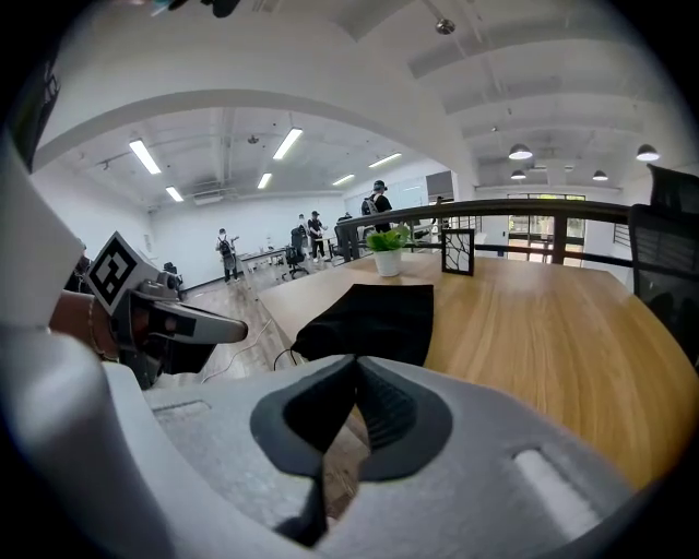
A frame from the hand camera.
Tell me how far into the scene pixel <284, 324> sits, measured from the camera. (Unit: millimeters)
approx. 373 mm
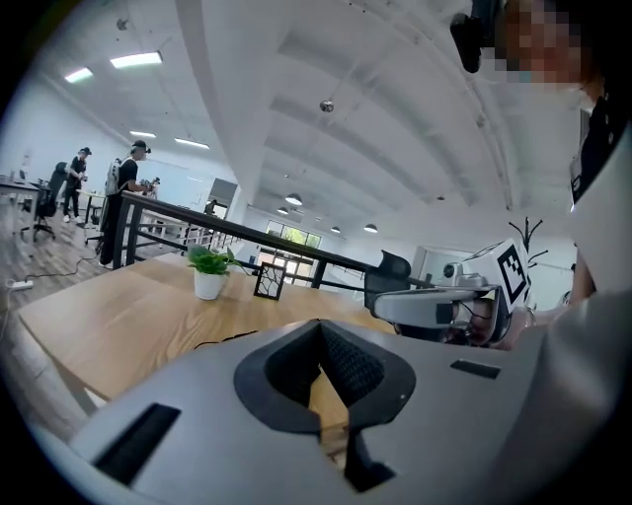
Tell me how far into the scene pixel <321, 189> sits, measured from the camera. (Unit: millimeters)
approx. 5113 mm
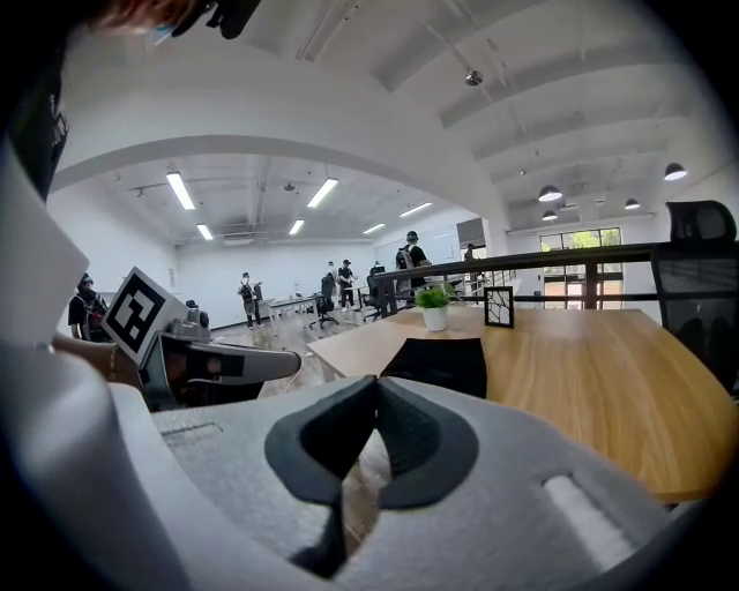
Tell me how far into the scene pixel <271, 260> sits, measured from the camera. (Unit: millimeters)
approx. 5137 mm
